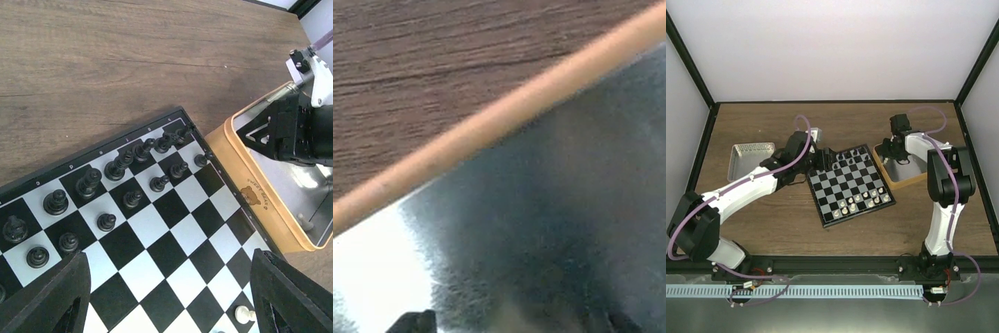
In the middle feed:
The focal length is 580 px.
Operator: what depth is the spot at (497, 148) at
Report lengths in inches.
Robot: 4.0 inches
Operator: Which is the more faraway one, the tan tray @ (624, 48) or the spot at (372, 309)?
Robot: the spot at (372, 309)
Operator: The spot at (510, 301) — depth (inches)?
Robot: 4.1 inches
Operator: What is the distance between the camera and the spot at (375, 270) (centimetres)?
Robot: 10.9 centimetres
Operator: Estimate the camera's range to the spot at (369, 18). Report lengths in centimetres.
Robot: 10.7 centimetres
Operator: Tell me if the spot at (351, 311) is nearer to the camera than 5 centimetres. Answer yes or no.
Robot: no
